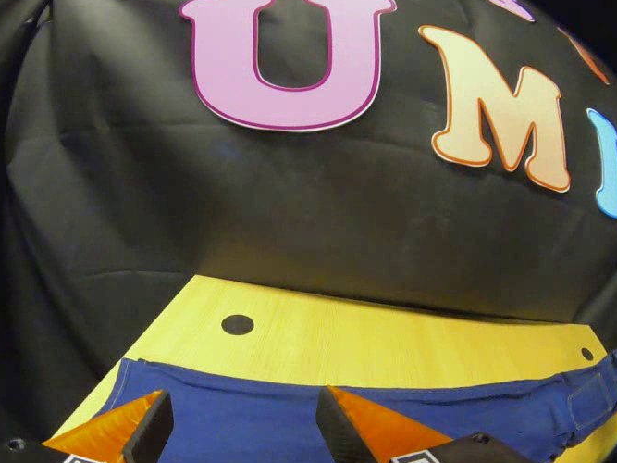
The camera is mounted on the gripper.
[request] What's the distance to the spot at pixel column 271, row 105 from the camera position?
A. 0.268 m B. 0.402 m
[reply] B
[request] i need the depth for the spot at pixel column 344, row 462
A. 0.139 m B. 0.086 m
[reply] B
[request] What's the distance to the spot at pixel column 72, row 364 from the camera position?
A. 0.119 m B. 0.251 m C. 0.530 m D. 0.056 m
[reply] C
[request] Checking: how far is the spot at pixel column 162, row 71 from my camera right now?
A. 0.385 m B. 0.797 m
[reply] A
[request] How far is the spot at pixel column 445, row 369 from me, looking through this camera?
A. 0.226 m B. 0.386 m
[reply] B
